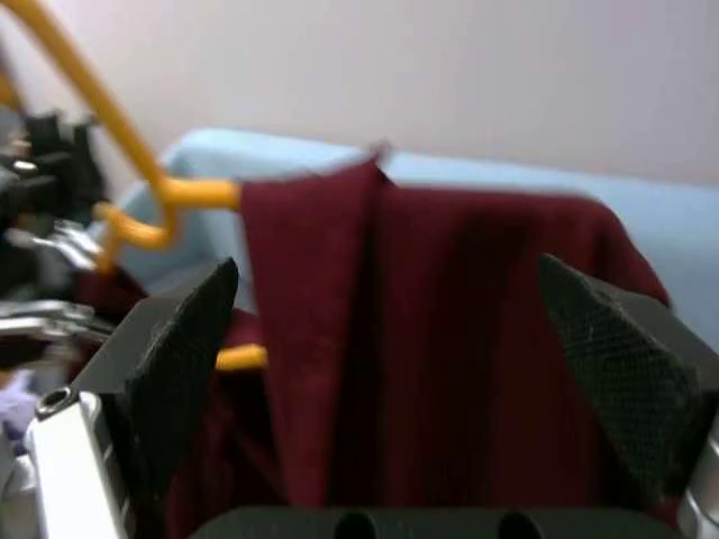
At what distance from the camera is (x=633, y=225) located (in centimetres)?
46.9

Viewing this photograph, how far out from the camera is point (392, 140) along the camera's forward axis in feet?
2.74
